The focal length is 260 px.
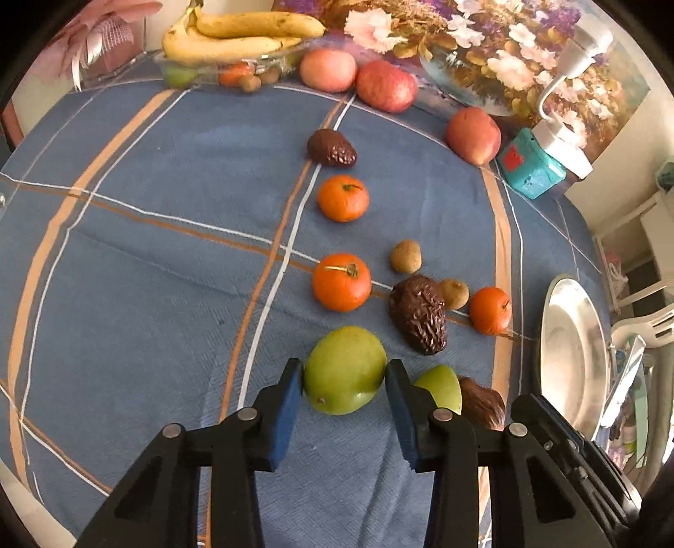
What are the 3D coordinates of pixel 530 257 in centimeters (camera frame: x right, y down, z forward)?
(22.6, -4.5, 24.5)

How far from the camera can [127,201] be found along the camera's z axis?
145 mm

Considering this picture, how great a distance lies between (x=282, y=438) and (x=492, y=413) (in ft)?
0.479

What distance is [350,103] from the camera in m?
0.247

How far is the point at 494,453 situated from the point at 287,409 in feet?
0.252

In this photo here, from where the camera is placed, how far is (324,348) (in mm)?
122

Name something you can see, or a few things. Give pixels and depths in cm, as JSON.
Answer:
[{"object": "big green mango", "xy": [344, 370], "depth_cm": 11.5}, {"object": "smaller green mango", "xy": [440, 386], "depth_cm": 14.0}, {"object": "blue tablecloth", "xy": [148, 261], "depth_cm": 14.0}]

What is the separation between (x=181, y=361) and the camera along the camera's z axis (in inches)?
5.11

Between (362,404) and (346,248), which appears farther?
(346,248)

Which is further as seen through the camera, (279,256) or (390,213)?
(390,213)

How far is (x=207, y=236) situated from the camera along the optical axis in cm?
15.7

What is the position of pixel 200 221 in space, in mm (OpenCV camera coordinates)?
(-99, -52, 159)

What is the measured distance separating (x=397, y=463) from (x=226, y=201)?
219 millimetres

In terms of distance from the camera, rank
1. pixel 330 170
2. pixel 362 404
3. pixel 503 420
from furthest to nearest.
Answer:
pixel 330 170, pixel 503 420, pixel 362 404

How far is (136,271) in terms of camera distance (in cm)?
13.5

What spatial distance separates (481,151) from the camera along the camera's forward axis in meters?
0.244

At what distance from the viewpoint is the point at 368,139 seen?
22.7 cm

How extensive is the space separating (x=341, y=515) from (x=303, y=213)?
213 mm
